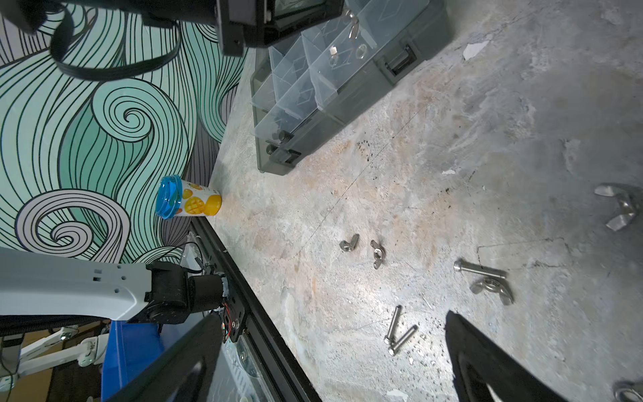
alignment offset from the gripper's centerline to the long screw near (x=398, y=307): right: 7.1 cm, down: 10.3 cm
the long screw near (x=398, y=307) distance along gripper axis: 9.5 cm
